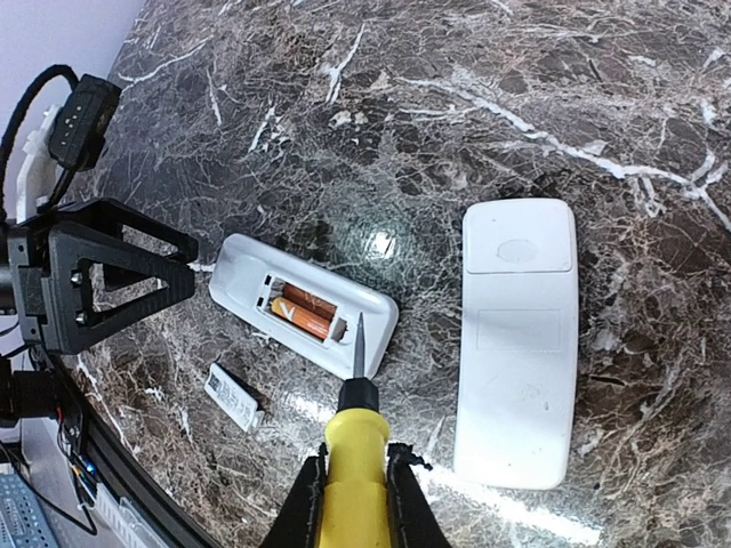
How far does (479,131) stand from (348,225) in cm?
9.2

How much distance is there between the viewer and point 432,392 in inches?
7.55

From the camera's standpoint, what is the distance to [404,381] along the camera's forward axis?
0.20 meters

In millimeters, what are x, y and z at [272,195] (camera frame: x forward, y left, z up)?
(260, 56, 54)

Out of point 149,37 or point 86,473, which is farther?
point 149,37

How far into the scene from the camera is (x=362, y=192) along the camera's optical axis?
227 millimetres

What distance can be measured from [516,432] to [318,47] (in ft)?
0.93

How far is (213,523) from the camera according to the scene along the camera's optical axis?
0.825ft

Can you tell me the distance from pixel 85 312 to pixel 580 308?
0.808ft

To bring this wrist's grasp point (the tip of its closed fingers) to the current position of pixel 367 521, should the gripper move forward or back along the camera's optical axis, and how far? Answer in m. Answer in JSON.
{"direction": "back", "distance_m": 0.030}

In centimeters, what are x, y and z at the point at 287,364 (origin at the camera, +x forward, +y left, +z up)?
(23.6, 4.2, -5.6)

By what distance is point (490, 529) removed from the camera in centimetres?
16.4

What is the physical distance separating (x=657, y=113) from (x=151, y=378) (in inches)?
16.10

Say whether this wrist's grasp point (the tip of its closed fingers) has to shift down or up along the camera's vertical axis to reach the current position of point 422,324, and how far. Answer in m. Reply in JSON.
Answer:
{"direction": "up", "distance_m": 0.026}

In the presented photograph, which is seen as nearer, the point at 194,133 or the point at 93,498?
the point at 194,133

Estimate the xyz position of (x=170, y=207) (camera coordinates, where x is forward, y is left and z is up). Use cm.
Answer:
(31.9, 16.4, 6.0)

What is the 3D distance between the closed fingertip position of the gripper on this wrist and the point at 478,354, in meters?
0.09

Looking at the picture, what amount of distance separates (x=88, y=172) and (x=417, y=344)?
49.6 centimetres

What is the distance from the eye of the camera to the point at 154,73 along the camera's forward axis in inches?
15.34

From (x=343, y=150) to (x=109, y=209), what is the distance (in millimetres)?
161

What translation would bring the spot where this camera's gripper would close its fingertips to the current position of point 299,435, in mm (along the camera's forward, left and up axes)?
(131, 34, -47)

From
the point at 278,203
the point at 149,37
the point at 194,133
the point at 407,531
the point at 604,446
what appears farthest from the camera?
the point at 149,37

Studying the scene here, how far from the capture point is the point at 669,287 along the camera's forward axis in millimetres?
142

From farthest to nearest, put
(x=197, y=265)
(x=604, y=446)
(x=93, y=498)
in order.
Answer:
(x=93, y=498) > (x=197, y=265) > (x=604, y=446)

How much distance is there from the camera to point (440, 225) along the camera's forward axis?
0.663ft

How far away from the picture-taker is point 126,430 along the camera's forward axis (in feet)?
1.04
